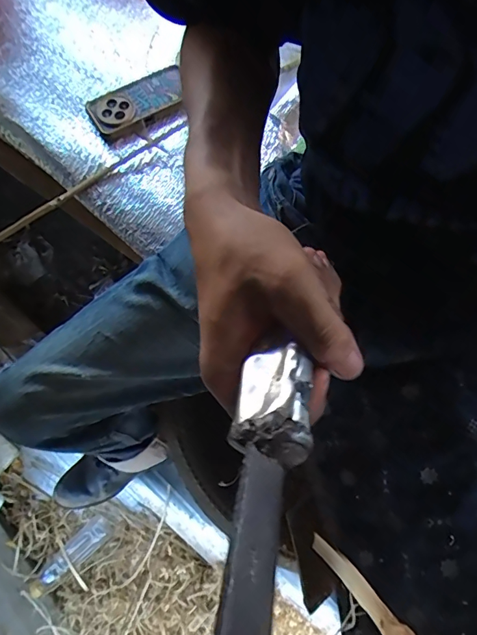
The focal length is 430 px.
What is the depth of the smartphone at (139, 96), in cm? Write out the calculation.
Opposite edges: (92, 120), (180, 80)
Real size across the view: about 15.8 cm
Size in the image = sqrt((180 - 92)^2 + (120 - 80)^2) = 97 px
Distance from the camera = focal length * real size / size in the image = 430 * 15.8 / 97 = 70.0 cm
